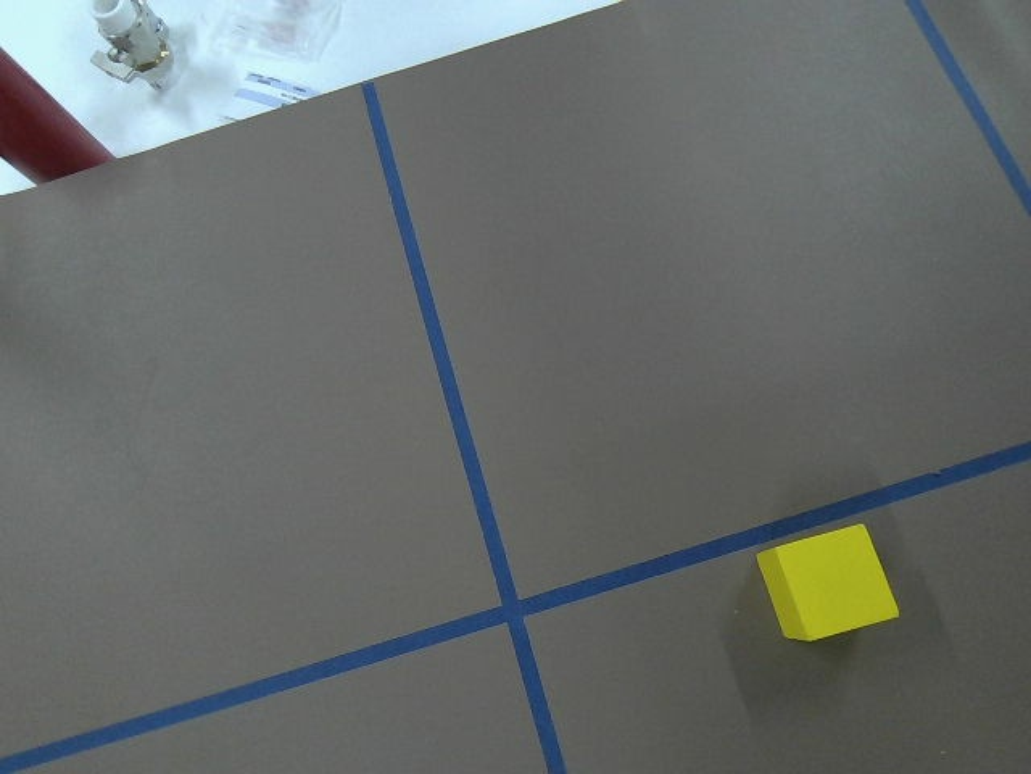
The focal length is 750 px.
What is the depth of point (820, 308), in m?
0.485
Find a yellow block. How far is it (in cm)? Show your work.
Pixel: (825, 582)
Edges: (813, 536), (841, 634)
Apparent span = √((841 − 813)² + (634 − 536)²) = 102 px
Actual span ≈ 5.0 cm
Distance from the camera = focal length × actual span / apparent span = 750 × 5.0 / 102 = 36.8 cm
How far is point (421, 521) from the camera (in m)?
0.472
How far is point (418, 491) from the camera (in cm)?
47.7
